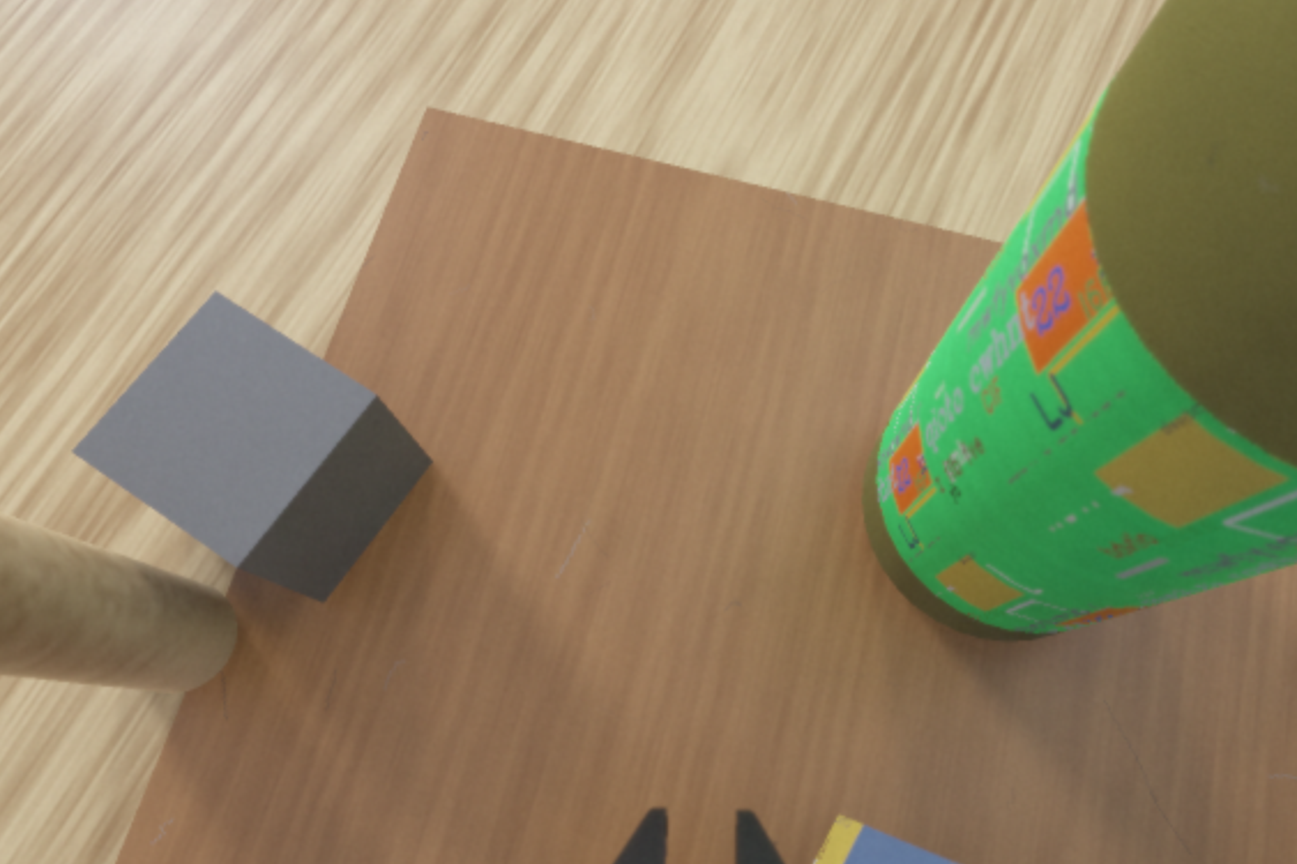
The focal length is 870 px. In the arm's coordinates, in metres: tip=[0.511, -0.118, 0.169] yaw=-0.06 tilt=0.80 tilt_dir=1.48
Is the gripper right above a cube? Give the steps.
Cube: at (259, 450)
Where the gripper would land, going straight down: (690, 790)
Gap right in the picture ≈ -0.077 m
Gap up in the picture ≈ 0.055 m
Picture right, in the arm's axes = (cos(yaw), sin(yaw)) = (cos(-0.06), sin(-0.06)) = (0.998, -0.060)
Picture up, in the arm's axes = (-sin(yaw), cos(yaw)) = (0.060, 0.998)
Move = gap right * picture right + gap up * picture up = -0.077 * (0.998, -0.060) + 0.055 * (0.060, 0.998) = (-0.074, 0.060) m
Goal = tip + move = (0.511, -0.118) + (-0.074, 0.060) = (0.437, -0.058) m
Length of the move = sqrt((-0.074)^2 + 0.060^2) = 0.095 m
Lined up (within 0.02 m)? 0.095 >= 0.02, so no
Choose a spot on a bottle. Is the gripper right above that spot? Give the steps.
Bottle: at (1187, 321)
Where the gripper would land, going straight down: (690, 790)
Gap right in the picture ≈ 0.039 m
Gap up in the picture ≈ 0.045 m
Picture right, in the arm's axes = (cos(yaw), sin(yaw)) = (cos(-0.06), sin(-0.06)) = (0.998, -0.060)
Picture up, in the arm's axes = (-sin(yaw), cos(yaw)) = (0.060, 0.998)
Move = gap right * picture right + gap up * picture up = 0.039 * (0.998, -0.060) + 0.045 * (0.060, 0.998) = (0.042, 0.043) m
Goal = tip + move = (0.511, -0.118) + (0.042, 0.043) = (0.553, -0.075) m
Length of the move = sqrt(0.042^2 + 0.043^2) = 0.060 m
Lined up (within 0.02 m)? 0.060 >= 0.02, so no
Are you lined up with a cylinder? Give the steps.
Cylinder: at (77, 609)
Where the gripper would land, going straight down: (690, 790)
Gap right in the picture ≈ -0.095 m
Gap up in the picture ≈ 0.025 m
Picture right, in the arm's axes = (cos(yaw), sin(yaw)) = (cos(-0.06), sin(-0.06)) = (0.998, -0.060)
Picture up, in the arm's axes = (-sin(yaw), cos(yaw)) = (0.060, 0.998)
Move = gap right * picture right + gap up * picture up = -0.095 * (0.998, -0.060) + 0.025 * (0.060, 0.998) = (-0.093, 0.031) m
Goal = tip + move = (0.511, -0.118) + (-0.093, 0.031) = (0.418, -0.087) m
Length of the move = sqrt((-0.093)^2 + 0.031^2) = 0.098 m
Lined up (within 0.02 m)? 0.098 >= 0.02, so no
